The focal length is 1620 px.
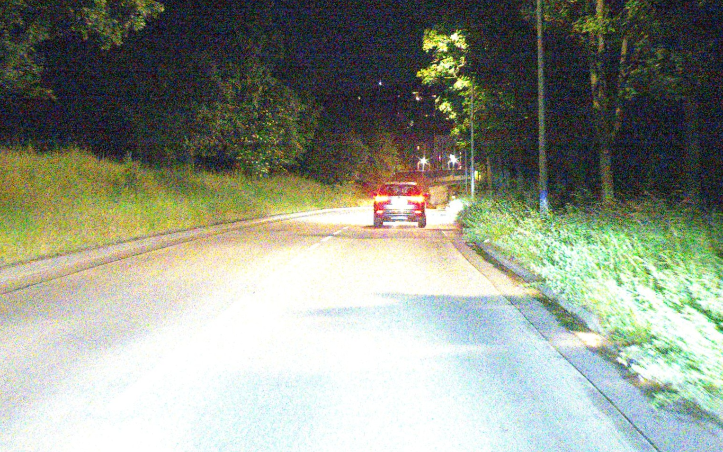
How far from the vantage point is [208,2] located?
2338 inches

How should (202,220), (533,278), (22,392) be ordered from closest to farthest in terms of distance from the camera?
1. (22,392)
2. (533,278)
3. (202,220)

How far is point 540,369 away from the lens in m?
13.1

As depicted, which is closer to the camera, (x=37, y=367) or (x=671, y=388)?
(x=671, y=388)

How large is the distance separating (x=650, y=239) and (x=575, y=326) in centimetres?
149

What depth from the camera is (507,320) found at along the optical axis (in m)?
17.7

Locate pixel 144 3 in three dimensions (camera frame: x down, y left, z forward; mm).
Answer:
(-4216, 4150, 30997)

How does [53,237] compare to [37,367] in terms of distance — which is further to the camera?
[53,237]

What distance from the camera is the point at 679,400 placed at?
1062cm

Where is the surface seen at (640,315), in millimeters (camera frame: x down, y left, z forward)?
(852, -2663, 15436)

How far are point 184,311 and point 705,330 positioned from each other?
29.7 ft

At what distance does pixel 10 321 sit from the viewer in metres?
16.7

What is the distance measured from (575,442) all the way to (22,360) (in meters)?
5.62

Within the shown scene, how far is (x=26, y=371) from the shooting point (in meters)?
12.5

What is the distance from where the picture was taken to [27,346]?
47.2 ft

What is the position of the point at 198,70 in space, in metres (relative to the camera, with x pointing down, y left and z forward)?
(-5.87, 6.22, 61.87)

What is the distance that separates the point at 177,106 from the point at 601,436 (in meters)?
49.6

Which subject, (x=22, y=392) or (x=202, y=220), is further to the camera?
(x=202, y=220)

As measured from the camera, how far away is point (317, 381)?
477 inches

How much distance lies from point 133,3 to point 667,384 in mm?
20953

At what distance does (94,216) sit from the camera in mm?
30880

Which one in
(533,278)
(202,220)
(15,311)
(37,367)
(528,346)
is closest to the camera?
(37,367)

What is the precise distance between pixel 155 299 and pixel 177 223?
20.6 metres
